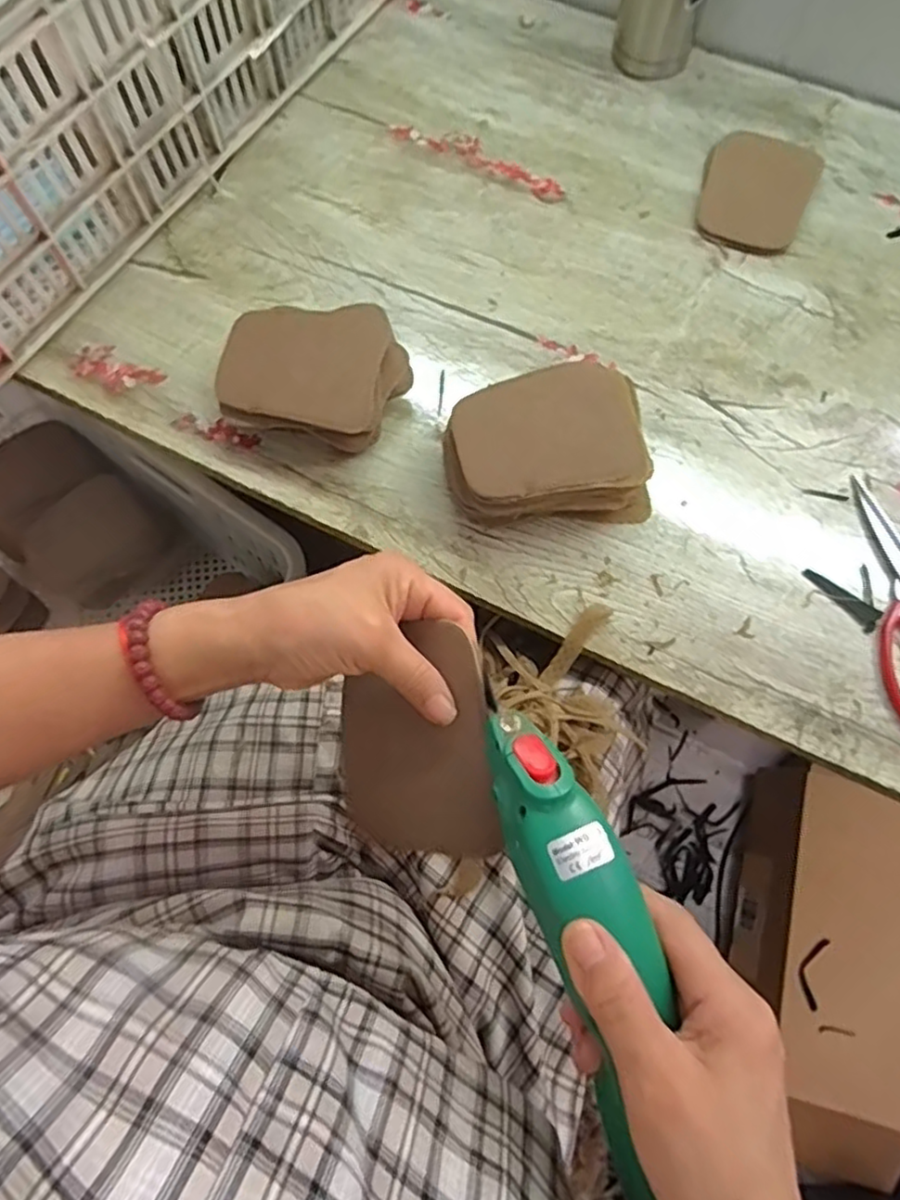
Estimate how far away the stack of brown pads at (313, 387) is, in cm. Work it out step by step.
Opposite edges: (215, 378), (413, 378)
Actual size ≈ 14.3 cm
Size in the image = 413 - 215 = 198 px
Focal length ≈ 660 px
Depth = focal length × actual size / size in the image = 660 × 14.3 / 198 = 47.7 cm
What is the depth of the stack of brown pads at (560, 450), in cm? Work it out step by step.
Opposite edges: (443, 441), (645, 441)
Actual size ≈ 14.1 cm
Size in the image = 645 - 443 = 202 px
Depth = focal length × actual size / size in the image = 660 × 14.1 / 202 = 46.1 cm
